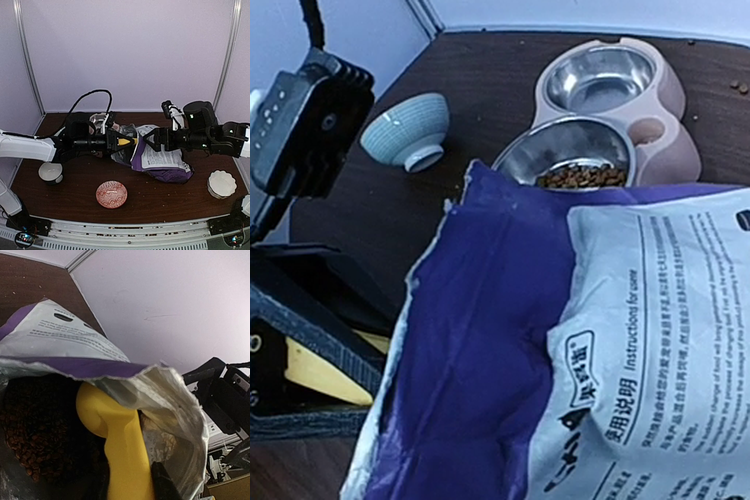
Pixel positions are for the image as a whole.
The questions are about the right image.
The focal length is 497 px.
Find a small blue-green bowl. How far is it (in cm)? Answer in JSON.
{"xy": [404, 133], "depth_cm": 51.6}
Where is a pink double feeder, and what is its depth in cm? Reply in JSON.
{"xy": [657, 126], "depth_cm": 41.3}
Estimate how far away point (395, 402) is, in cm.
12.5
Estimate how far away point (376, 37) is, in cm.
75.3
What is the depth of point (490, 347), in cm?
14.1
